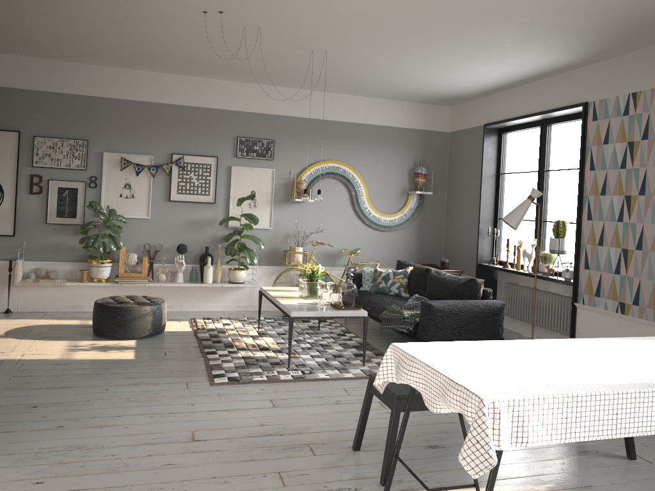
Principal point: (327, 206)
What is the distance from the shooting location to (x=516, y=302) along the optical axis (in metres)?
6.96

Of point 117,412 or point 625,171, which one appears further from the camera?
point 625,171

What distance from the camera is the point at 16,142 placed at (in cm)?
662

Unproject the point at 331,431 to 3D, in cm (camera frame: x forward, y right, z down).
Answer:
(362, 3, 143)

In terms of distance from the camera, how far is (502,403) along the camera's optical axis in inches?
79.4

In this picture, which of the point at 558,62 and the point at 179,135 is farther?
the point at 179,135

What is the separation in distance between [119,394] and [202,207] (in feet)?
11.4

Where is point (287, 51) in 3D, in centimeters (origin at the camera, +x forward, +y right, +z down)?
(580, -41, -159)

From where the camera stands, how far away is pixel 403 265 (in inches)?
281

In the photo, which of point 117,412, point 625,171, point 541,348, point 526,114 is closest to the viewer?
point 541,348

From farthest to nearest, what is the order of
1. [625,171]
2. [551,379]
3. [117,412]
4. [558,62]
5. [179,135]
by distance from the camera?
[179,135] → [558,62] → [625,171] → [117,412] → [551,379]

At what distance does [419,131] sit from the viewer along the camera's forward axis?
8.20 metres

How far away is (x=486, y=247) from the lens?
7.44m

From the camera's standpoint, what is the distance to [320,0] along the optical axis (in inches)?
170

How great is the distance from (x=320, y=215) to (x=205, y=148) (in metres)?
1.79

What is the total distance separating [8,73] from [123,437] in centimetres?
505

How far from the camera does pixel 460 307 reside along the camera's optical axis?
17.6 feet

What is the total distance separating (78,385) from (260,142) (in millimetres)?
4039

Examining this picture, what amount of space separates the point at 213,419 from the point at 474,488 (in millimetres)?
1691

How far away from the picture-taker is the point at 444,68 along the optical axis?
20.1 ft

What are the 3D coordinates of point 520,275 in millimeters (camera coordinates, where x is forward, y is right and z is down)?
(6588, 2253, 796)

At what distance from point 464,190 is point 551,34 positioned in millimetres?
3296

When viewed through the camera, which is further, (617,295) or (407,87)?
(407,87)
